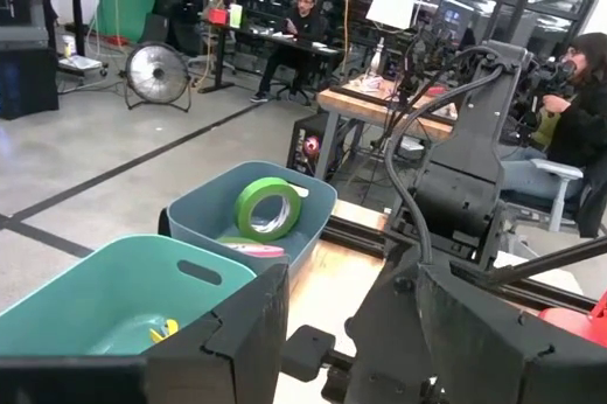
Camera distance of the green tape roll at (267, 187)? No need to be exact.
Close to 25 inches.
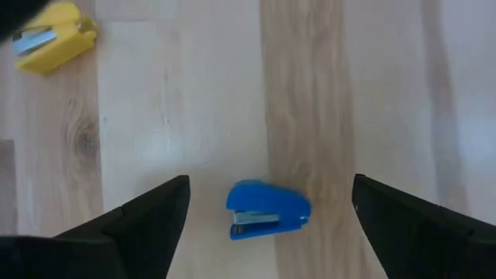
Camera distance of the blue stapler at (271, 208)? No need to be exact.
Close to 4 inches.
